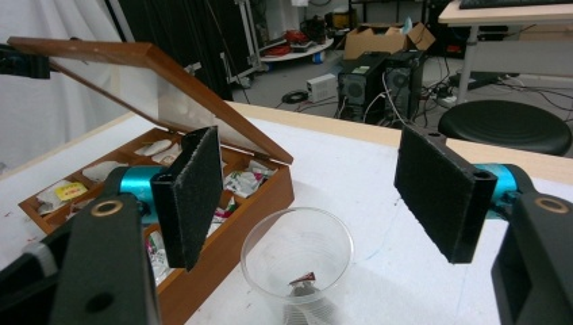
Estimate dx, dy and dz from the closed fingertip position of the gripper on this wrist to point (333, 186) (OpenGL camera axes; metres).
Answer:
(0.049, -0.023, -0.251)

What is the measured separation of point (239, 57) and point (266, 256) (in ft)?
8.812

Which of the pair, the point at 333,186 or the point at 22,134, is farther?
the point at 22,134

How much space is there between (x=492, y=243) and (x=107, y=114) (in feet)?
6.446

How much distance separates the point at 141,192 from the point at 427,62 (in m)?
2.854

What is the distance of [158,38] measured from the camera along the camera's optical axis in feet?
6.349

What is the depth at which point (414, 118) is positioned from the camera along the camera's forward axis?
177.5 centimetres

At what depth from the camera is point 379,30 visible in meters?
2.538

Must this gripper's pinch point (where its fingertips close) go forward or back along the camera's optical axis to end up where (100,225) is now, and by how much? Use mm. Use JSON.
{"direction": "back", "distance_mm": 49}

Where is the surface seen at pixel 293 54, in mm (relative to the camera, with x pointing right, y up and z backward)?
(75, 1038, -2846)

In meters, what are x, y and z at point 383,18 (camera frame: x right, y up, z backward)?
(1.043, 1.545, -3.146)

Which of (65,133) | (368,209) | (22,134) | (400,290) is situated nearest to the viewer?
(400,290)

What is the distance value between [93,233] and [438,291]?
10.19 inches

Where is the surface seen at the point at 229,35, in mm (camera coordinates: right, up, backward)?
(-492, 1085, -2523)

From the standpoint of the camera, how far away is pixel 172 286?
225 mm

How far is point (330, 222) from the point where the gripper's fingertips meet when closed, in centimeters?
9.7

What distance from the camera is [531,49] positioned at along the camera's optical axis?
1360 millimetres

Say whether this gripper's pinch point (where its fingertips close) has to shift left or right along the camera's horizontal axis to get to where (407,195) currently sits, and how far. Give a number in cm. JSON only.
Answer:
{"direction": "right", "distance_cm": 3.4}

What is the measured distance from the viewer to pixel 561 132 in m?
0.753

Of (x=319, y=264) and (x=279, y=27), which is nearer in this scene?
(x=319, y=264)

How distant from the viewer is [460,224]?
0.075 metres

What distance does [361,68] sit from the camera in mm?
1610

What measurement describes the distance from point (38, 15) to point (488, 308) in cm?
198.3

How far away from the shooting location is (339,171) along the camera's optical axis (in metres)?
0.386

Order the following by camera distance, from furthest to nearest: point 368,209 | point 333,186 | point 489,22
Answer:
point 489,22
point 333,186
point 368,209

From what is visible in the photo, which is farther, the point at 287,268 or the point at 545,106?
the point at 545,106

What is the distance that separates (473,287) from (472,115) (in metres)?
0.794
